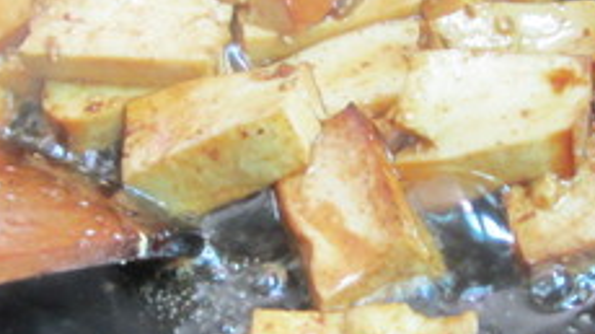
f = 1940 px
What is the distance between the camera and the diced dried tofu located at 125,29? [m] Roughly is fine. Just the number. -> 0.31
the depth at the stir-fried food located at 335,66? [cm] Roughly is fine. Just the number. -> 31
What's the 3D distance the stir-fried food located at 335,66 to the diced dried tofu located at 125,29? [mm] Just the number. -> 34
